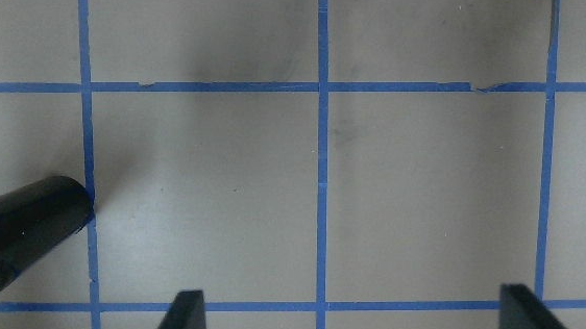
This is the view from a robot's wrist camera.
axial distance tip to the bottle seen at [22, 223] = 22.8 centimetres
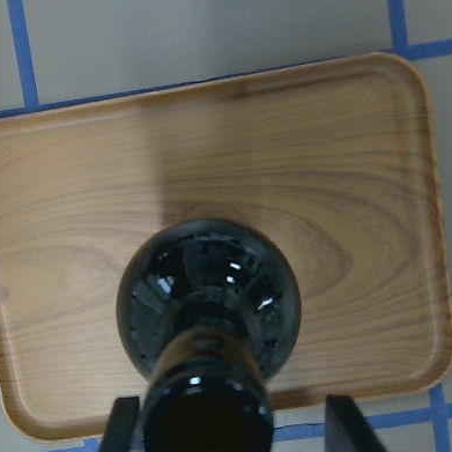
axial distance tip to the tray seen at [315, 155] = 19.8 centimetres
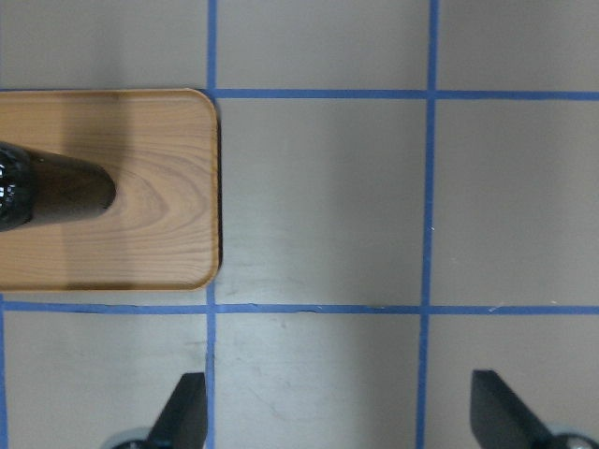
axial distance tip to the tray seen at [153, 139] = 33.1 centimetres
